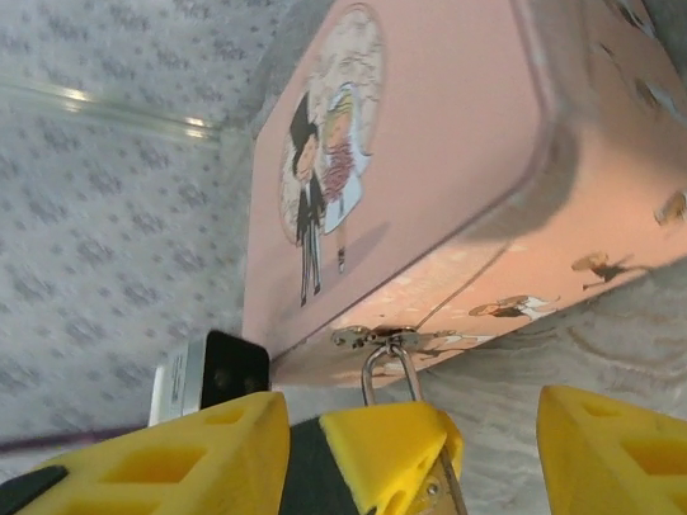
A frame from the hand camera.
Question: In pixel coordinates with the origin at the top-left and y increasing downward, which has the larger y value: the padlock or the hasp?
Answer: the padlock

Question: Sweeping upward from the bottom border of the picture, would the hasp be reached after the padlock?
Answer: yes

